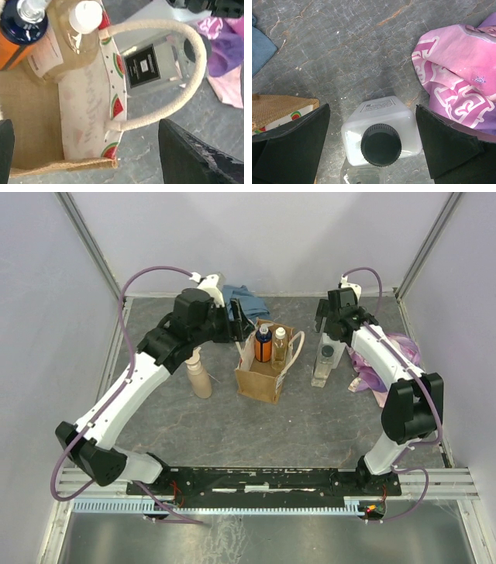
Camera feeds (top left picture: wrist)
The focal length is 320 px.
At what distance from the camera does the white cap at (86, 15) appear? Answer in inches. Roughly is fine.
About 13 inches from the camera.
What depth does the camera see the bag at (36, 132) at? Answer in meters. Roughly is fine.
Its depth is about 0.45 meters.
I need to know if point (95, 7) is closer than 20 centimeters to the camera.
Nope
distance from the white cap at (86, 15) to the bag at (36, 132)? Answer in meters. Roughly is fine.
Roughly 0.21 meters.
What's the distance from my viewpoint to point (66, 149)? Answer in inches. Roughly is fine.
Around 18 inches.
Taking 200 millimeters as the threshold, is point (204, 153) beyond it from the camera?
Nope
